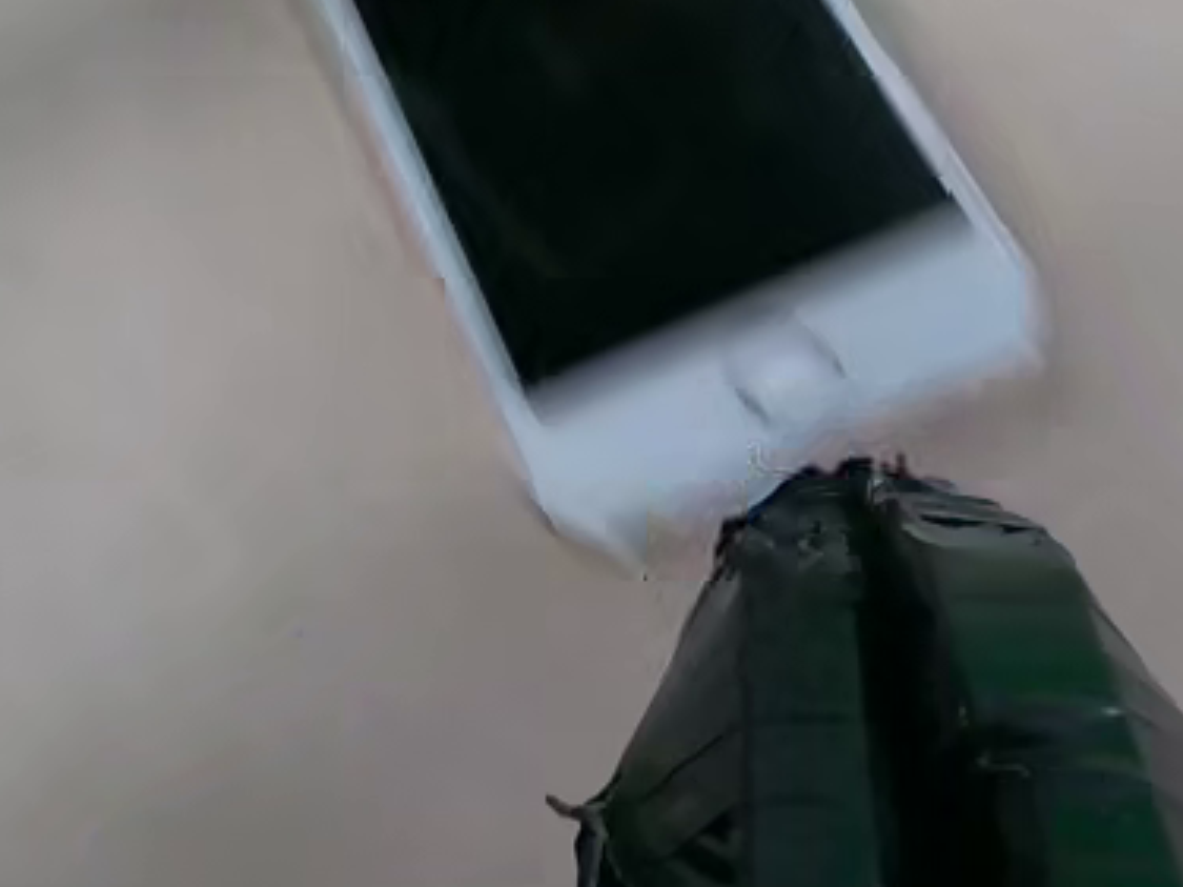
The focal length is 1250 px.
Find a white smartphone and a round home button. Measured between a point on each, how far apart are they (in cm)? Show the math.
White smartphone: at (717, 247), depth ≈ 13.4 cm
Round home button: at (787, 374), depth ≈ 13.0 cm
Gap across the image ≈ 1.6 cm
Depth gap = 13.4 - 13.0 = 0.4 cm
Distance = √(gap across the image² + depth gap²) = √(1.6² + 0.4²) = 1.6 cm
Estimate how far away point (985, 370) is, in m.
0.13
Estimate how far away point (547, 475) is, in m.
0.13
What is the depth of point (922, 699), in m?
0.07
